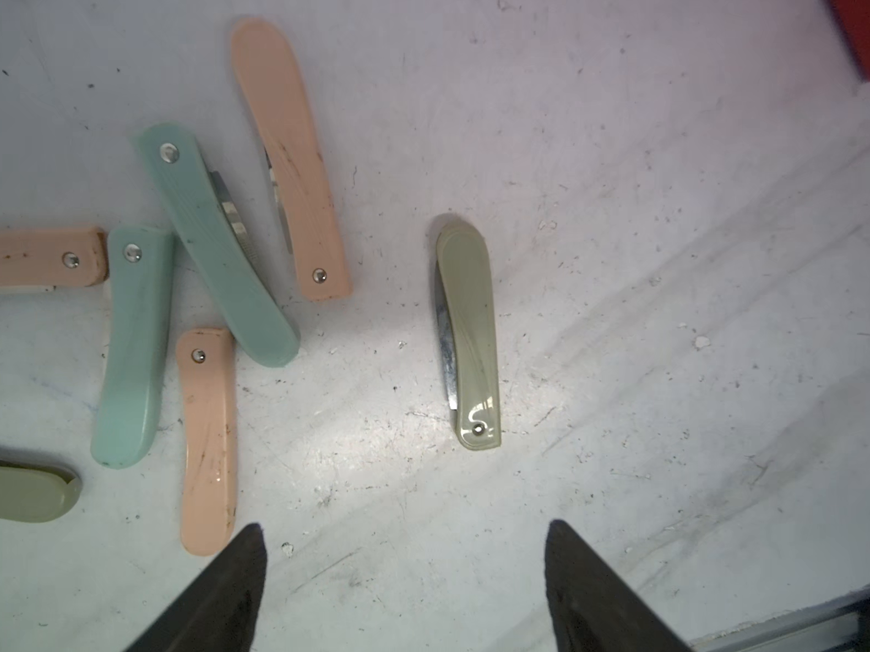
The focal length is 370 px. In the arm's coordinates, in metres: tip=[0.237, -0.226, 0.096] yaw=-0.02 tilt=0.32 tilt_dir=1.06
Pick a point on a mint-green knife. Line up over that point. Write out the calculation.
Mint-green knife: pixel (168, 150)
Going straight down, the gripper lands at: (362, 408)
Offset right in the picture ~ -0.071 m
Offset up in the picture ~ 0.103 m
Picture right, in the arm's axes = (cos(yaw), sin(yaw)) = (cos(-0.02), sin(-0.02)) = (1.000, -0.020)
Picture up, in the arm's axes = (-sin(yaw), cos(yaw)) = (0.020, 1.000)
Move = offset right * picture right + offset up * picture up = -0.071 * (1.000, -0.020) + 0.103 * (0.020, 1.000) = (-0.069, 0.104) m
Goal = tip + move = (0.237, -0.226) + (-0.069, 0.104) = (0.168, -0.122) m
Distance to move = sqrt((-0.069)**2 + 0.104**2) = 0.125 m
Lined up already (within 0.02 m)? 0.125 >= 0.02, so no
